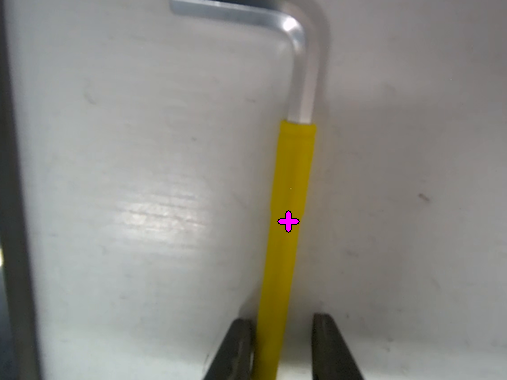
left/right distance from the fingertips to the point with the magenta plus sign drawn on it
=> 0.003 metres to the right
